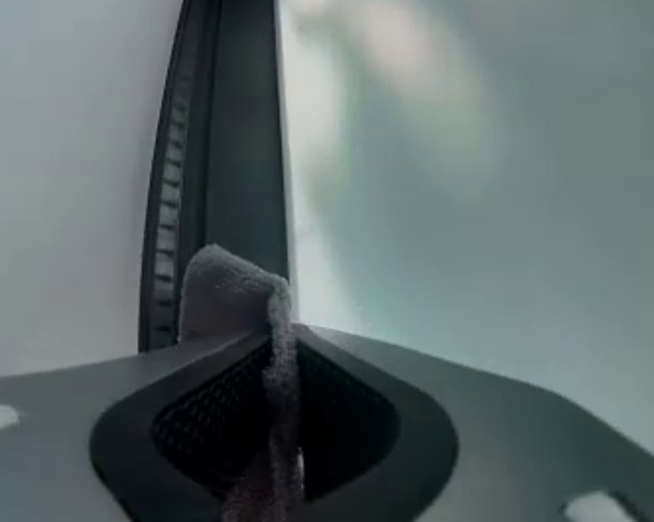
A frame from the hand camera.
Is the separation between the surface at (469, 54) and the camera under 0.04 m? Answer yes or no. No
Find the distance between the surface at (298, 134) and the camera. 0.188 m
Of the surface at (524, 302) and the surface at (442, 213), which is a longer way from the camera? The surface at (442, 213)
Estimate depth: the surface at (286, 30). 0.201 m
